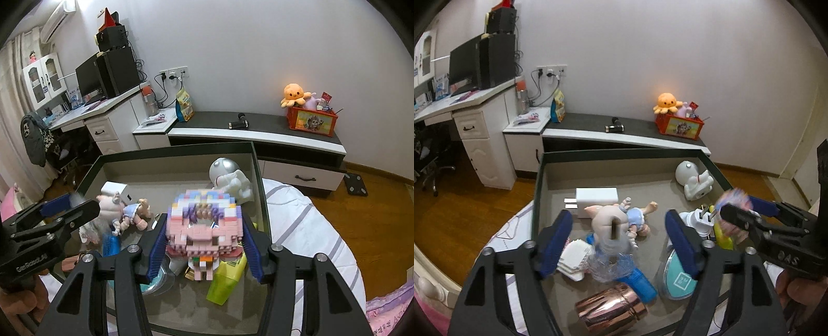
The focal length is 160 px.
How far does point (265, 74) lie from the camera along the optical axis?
931mm

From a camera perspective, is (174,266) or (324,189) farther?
(324,189)

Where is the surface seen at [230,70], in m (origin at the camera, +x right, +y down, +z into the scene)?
(0.164, -0.692, 0.989)

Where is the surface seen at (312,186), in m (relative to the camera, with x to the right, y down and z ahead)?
(0.735, 0.114, 0.946)

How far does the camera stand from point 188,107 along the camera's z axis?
1149mm

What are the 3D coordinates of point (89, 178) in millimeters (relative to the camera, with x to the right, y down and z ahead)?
(-211, 16, 234)

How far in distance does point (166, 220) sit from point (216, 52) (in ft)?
3.867

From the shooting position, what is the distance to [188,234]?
93 millimetres

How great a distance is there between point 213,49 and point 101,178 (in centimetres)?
109.2

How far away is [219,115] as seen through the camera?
117.3 centimetres

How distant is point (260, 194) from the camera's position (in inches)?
6.72

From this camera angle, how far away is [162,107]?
4.350 ft

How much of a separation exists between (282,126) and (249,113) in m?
0.274

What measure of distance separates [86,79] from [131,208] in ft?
5.590

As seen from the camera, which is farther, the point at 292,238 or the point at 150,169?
the point at 150,169

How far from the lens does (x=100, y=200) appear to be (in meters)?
0.189

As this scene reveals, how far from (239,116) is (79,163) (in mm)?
1776

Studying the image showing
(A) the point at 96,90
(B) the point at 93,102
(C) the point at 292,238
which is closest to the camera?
(C) the point at 292,238

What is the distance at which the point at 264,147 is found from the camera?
92.1 centimetres

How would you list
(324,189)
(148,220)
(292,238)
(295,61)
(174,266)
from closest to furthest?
(174,266), (292,238), (148,220), (295,61), (324,189)

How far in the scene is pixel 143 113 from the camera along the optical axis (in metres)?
1.190

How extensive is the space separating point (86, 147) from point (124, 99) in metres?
0.936
